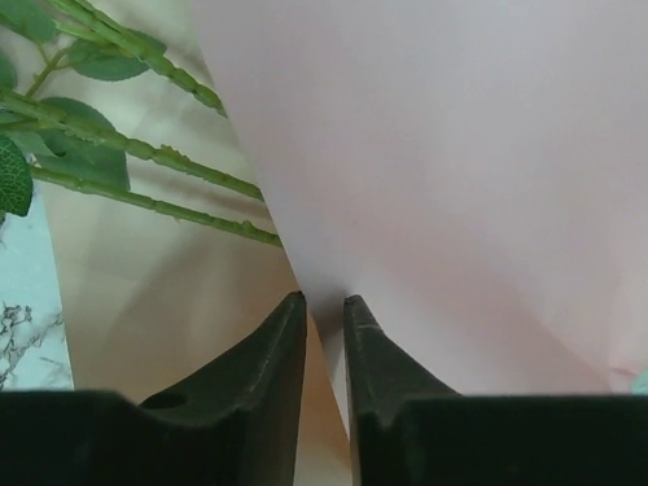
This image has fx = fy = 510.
1. What's the camera's distance to the pink paper at 472,143?
20.5 cm
2. How do point 218,64 and point 145,248 compare, which is closer to the camera?
Point 218,64
3. I need to know: is point 381,204 over 49 cm from the camera? Answer yes or no.
No
4. What's the distance to point 255,143 from the camera position?
18.7 cm
